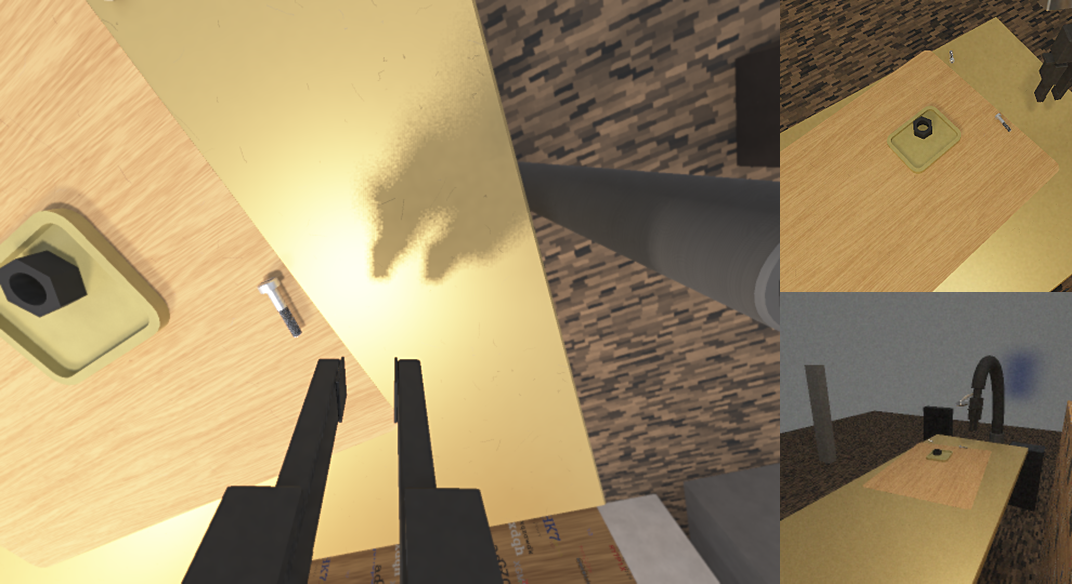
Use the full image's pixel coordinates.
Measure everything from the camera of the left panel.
Is the tray near column 89, row 319 at a shallower depth than the nut near column 52, row 277?
Answer:
Nope.
Tell me how far into the scene the bolt near column 279, row 304 sits, measured from the camera. Reply in plain English.
Answer:
Its depth is about 22.5 centimeters.
Say how far the bolt near column 279, row 304 is from the tray near column 89, row 319. Reply in plain English.
Answer:
roughly 16.1 centimeters
Give me the depth of the point at column 735, row 368. Reply in plain English.
Answer:
I'd estimate 125.8 centimeters.
